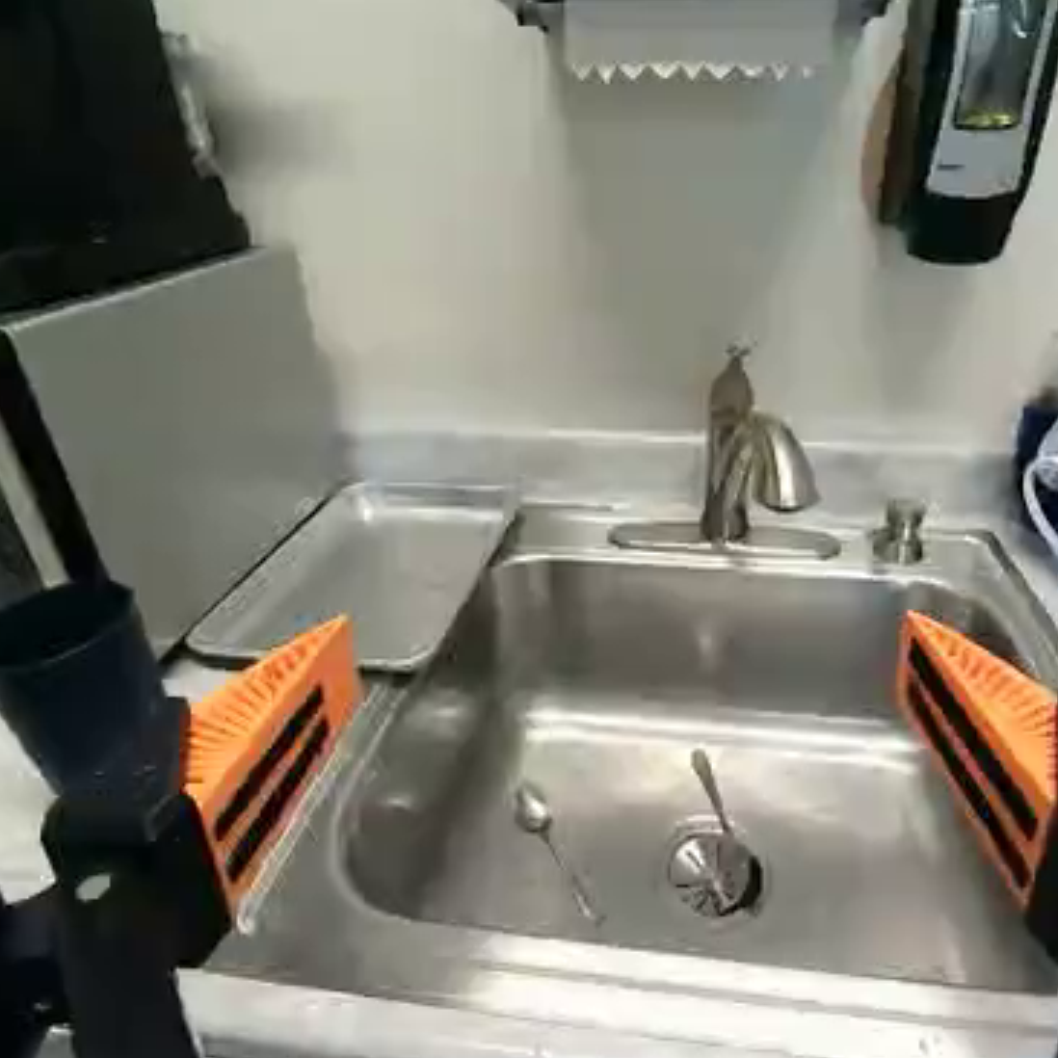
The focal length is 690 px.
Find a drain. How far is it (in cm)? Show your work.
Pixel: (715, 874)
Endpoints: (672, 852), (762, 897)
Apparent span = √((762 - 672)² + (897 - 852)²) = 101 px
Real span ≈ 9.0 cm
Distance from the camera = focal length · real span / apparent span = 690 · 9.0 / 101 = 61.5 cm
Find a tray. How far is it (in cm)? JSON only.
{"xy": [394, 556], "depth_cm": 75.5}
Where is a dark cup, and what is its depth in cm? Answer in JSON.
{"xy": [65, 663], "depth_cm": 38.1}
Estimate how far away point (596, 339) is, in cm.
78.6
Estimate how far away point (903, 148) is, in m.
0.615
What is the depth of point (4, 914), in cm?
10.2
